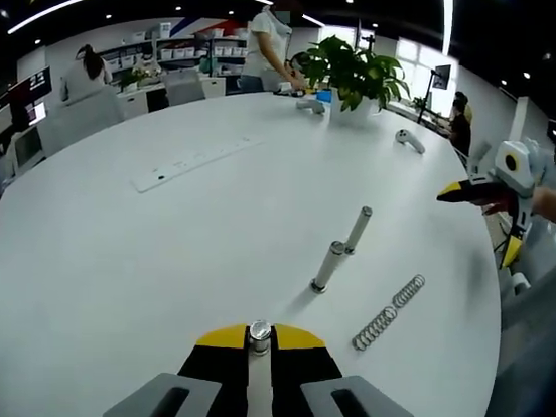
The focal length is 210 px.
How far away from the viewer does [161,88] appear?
2.099 meters

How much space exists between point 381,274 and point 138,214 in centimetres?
31.1

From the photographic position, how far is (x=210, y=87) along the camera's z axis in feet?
8.672

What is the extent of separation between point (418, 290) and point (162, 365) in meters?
0.264

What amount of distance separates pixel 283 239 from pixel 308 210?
0.066 metres

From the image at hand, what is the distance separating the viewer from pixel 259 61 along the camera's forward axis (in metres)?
1.197

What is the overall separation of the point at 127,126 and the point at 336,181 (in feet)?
2.363

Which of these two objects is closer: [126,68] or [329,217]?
[329,217]

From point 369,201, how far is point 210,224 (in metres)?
0.240

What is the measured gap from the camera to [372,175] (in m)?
0.396

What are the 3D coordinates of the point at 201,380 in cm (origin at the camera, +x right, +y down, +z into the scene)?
(-2.7, 6.1, 5.4)

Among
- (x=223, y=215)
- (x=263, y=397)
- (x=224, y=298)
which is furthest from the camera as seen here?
(x=223, y=215)

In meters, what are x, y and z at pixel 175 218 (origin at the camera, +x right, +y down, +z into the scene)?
(-0.127, 0.010, 0.244)

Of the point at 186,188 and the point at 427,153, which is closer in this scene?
the point at 186,188

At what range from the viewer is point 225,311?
161 millimetres

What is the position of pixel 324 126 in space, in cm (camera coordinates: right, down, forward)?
(15.2, -26.6, 64.1)

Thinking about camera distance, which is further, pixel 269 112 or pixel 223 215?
pixel 269 112

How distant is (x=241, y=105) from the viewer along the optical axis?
0.797 meters

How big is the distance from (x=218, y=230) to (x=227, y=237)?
0.016m

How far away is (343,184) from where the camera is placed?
34.9 cm

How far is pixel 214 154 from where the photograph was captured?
0.391m

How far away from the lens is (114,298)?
0.479ft

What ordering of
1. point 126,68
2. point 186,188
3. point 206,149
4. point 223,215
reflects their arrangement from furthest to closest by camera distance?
point 126,68, point 206,149, point 186,188, point 223,215
